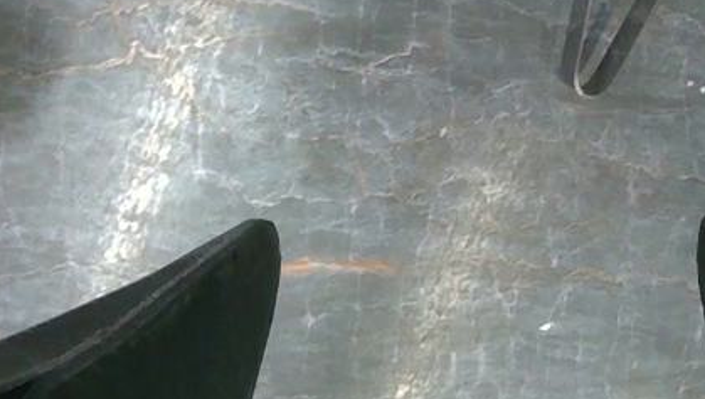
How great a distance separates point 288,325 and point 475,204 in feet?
0.32

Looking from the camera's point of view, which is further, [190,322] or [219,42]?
[219,42]

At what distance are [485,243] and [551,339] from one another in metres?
0.06

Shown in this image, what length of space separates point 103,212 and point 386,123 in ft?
0.38

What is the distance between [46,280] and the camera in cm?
31.9

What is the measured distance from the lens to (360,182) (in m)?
0.31

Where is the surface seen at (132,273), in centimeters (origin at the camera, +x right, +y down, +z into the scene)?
(-8.7, 2.9, 32.0)

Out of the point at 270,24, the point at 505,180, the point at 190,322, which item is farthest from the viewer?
the point at 505,180

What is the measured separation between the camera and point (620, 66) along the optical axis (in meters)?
0.30

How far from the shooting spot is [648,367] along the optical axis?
347 mm

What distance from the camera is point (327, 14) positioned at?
11.52 inches

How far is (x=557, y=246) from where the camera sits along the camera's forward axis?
12.84 inches

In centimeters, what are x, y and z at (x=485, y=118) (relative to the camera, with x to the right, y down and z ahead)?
(5.7, -3.5, 30.8)

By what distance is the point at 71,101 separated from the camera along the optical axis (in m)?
0.30

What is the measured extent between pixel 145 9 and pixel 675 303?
0.27 m

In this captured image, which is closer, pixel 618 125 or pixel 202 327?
pixel 202 327

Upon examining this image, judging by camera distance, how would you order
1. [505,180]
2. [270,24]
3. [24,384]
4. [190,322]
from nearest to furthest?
[24,384], [190,322], [270,24], [505,180]

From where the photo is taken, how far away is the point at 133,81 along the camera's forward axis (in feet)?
0.98

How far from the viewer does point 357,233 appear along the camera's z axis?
0.32 metres

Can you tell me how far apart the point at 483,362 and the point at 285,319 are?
93 mm

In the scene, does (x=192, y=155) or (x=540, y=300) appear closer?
(x=192, y=155)

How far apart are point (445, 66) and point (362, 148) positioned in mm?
49

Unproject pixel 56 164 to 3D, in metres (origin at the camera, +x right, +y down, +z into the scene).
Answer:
(-0.111, -0.015, 0.306)
